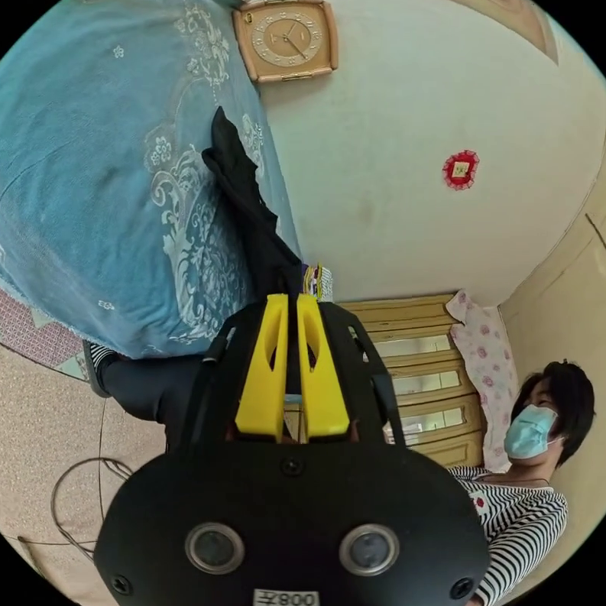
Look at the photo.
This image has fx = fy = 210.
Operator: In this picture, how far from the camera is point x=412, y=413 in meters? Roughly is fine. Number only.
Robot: 1.7
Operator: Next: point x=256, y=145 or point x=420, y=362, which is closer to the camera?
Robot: point x=256, y=145
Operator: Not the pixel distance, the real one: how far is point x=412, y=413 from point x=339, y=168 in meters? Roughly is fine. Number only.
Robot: 2.0
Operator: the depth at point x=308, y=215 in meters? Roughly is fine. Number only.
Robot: 1.3
